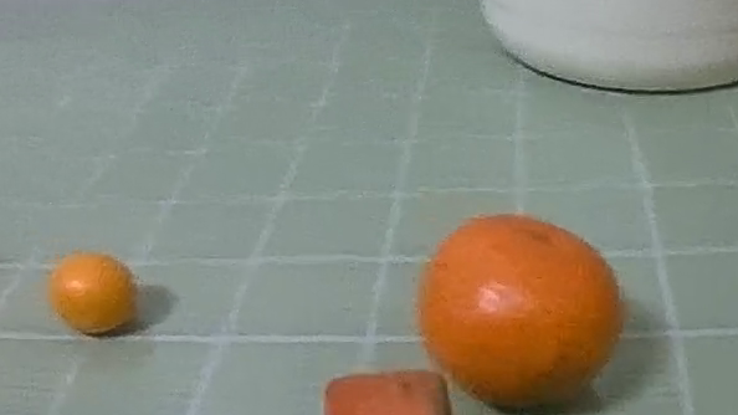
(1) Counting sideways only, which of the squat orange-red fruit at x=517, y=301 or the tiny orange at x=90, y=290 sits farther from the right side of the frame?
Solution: The tiny orange.
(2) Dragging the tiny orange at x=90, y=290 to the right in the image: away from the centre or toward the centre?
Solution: Toward the centre.
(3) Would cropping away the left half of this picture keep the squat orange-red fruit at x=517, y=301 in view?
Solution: Yes.
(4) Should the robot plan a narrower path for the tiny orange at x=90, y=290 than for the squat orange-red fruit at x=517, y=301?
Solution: Yes.
